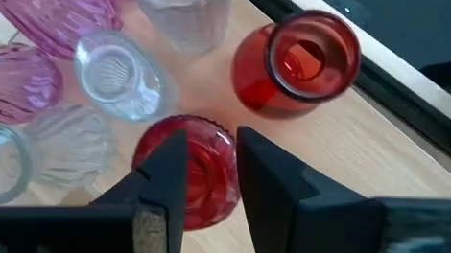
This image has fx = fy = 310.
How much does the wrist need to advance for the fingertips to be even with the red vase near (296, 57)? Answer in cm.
5.2 cm.
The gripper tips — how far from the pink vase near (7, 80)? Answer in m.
0.154 m.
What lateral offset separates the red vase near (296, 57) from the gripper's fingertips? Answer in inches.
1.8 in to the right.
